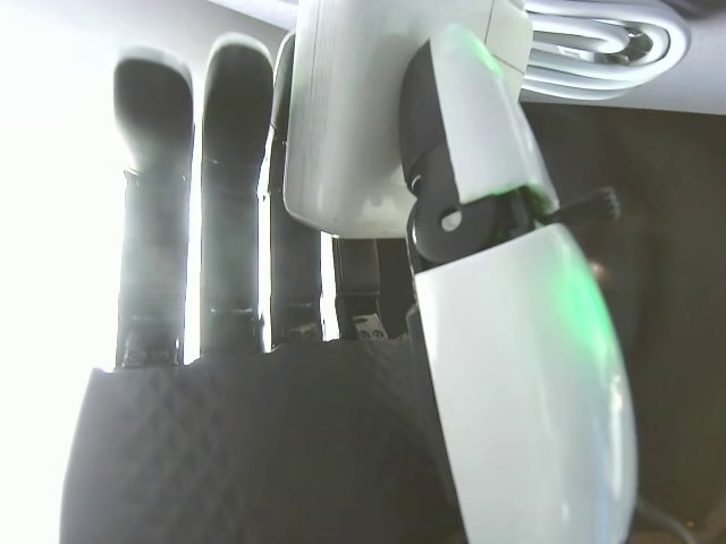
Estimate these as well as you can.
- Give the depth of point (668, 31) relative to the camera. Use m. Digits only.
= 0.18
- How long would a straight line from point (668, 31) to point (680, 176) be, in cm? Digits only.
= 44
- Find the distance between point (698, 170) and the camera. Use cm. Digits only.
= 49
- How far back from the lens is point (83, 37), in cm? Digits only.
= 28
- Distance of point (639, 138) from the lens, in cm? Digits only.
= 51
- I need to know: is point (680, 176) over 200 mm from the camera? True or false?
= true
